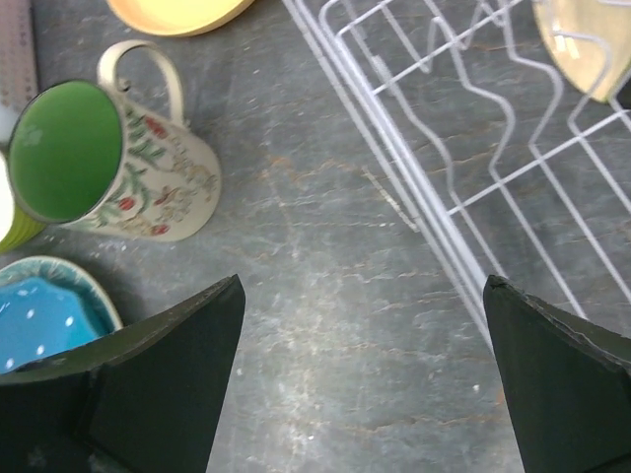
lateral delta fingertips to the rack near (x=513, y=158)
right 110 mm
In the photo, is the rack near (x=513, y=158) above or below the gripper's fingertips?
above
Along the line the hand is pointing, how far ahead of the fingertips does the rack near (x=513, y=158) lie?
~164 mm
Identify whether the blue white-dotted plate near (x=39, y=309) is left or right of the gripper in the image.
left
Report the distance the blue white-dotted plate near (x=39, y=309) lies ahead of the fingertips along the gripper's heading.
~109 mm
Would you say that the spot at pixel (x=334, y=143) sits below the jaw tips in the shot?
no
